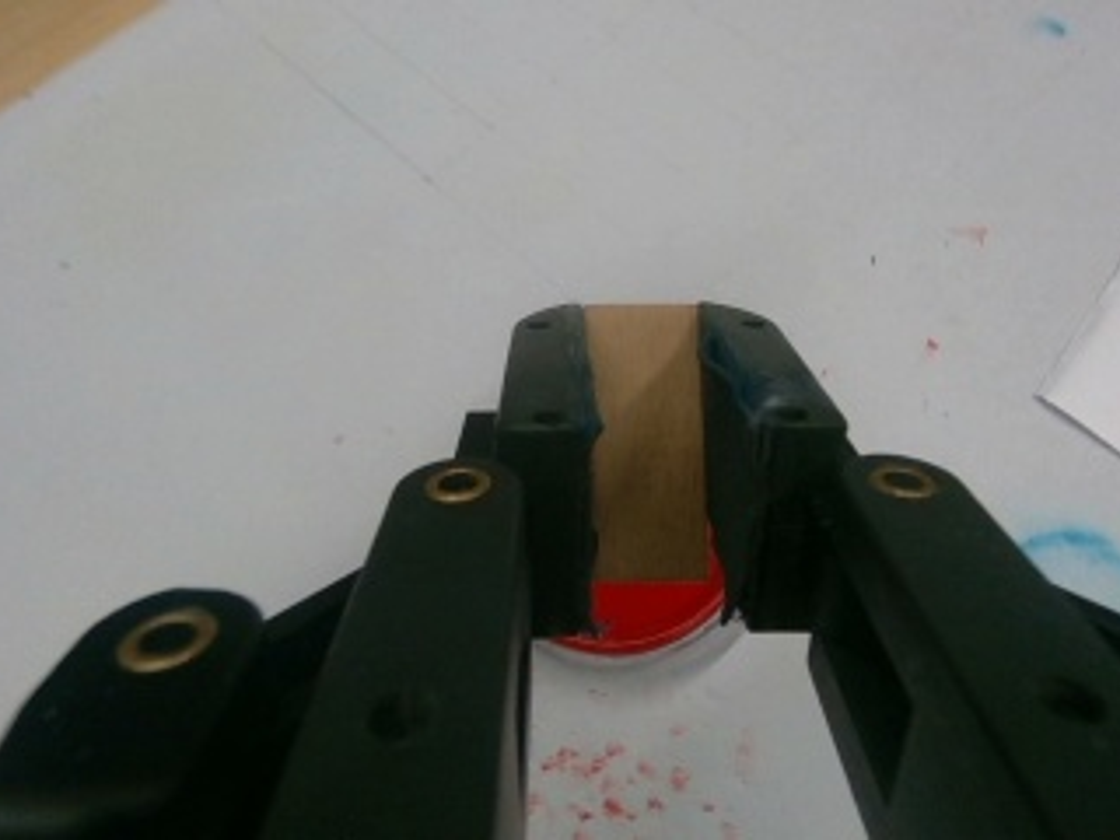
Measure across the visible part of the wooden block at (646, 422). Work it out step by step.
True size ≈ 3.8 cm
Endpoints: (641, 304), (653, 580)
Apparent size = √((653 - 641)² + (580 - 304)²) = 276 px
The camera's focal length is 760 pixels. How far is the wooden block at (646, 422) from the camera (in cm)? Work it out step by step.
Distance from the camera = focal length · true size / apparent size = 760 · 3.8 / 276 = 10.5 cm
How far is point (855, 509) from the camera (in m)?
0.075
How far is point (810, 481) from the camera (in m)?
0.084
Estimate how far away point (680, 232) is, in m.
0.248
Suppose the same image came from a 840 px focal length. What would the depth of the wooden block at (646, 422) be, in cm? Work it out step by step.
Distance from the camera = focal length · true size / apparent size = 840 · 3.8 / 276 = 11.6 cm
